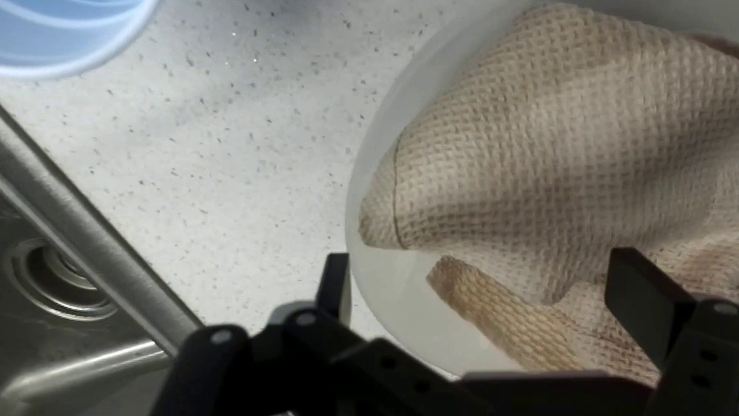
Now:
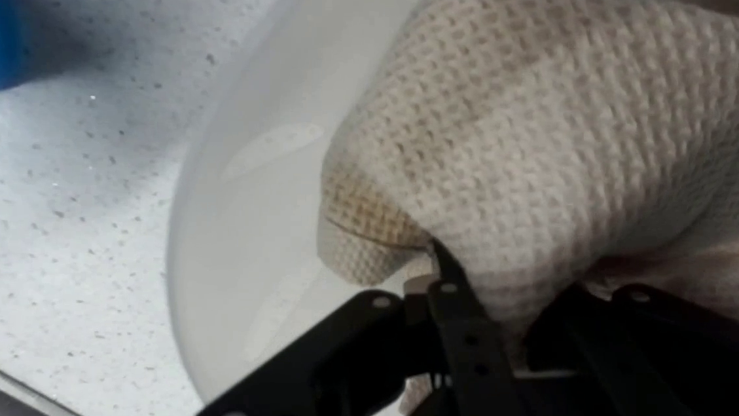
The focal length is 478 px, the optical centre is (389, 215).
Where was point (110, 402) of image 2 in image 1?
[155, 233]
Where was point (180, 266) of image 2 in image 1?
[269, 133]
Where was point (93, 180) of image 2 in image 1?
[231, 44]
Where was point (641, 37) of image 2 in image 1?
[671, 57]
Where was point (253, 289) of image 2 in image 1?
[317, 167]
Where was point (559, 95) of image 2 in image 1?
[615, 86]
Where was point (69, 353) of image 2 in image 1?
[140, 181]
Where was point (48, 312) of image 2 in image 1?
[140, 141]
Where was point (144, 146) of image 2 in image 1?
[284, 30]
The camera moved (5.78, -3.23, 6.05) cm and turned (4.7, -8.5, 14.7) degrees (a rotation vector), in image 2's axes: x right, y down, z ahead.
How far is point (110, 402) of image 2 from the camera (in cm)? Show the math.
Same point in image 1: (155, 233)
Lens distortion: small
Without the rotation = (155, 233) rotated by (-4.7, 8.5, -14.7) degrees = (251, 317)
Disparity in x = 251 - 110 = 141 px
Pixels from centre = 251 - 389 = -138 px
Depth = (focal length · move right - pixels from centre · move ahead) / disparity = (478 · 5.78 - (-138) · 6.05) / 141 = (2762.84 - (-834.9)) / 141 = 3597.74 / 141 = 25.5 cm
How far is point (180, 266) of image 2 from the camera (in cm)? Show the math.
Same point in image 1: (269, 133)
Lens distortion: small
Without the rotation = (269, 133) rotated by (-4.7, 8.5, -14.7) degrees = (331, 197)
Disparity in x = 331 - 180 = 151 px
Pixels from centre = 331 - 389 = -58 px
Depth = (focal length · move right - pixels from centre · move ahead) / disparity = (478 · 5.78 - (-58) · 6.05) / 151 = (2762.84 - (-350.9)) / 151 = 3113.74 / 151 = 20.6 cm
